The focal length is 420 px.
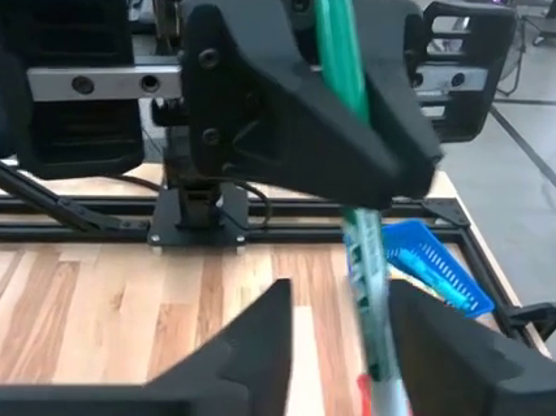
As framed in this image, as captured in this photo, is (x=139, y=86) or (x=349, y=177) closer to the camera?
(x=349, y=177)

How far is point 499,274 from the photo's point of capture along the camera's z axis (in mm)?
541

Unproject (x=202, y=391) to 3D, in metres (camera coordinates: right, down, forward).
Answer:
(-0.007, 0.018, 0.041)

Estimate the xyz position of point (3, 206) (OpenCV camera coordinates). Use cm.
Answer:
(-36.4, -0.2, 57.6)

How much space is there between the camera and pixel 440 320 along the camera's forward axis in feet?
0.254

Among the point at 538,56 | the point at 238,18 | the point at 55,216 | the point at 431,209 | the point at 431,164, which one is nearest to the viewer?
the point at 431,164

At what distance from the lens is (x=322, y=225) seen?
0.590m

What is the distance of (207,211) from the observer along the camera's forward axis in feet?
1.779

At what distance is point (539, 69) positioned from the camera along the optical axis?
3.535 metres

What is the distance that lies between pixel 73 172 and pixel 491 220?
216.7 centimetres

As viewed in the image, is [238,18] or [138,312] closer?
[238,18]

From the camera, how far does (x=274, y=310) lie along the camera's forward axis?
86mm

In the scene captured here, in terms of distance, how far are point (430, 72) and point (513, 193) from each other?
2.347 m

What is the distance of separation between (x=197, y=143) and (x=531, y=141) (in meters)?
3.010

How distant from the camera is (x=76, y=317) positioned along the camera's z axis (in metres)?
0.470

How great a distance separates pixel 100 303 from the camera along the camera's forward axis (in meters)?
0.487

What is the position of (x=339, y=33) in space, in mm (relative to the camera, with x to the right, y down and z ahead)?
(17, -48, 116)

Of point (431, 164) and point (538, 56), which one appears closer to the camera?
point (431, 164)

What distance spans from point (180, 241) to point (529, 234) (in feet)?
6.323

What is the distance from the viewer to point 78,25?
0.134 meters

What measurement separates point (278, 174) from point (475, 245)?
1.728ft

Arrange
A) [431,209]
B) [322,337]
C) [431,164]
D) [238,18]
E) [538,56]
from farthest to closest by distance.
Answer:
[538,56] → [431,209] → [322,337] → [238,18] → [431,164]

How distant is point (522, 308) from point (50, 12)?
0.522m
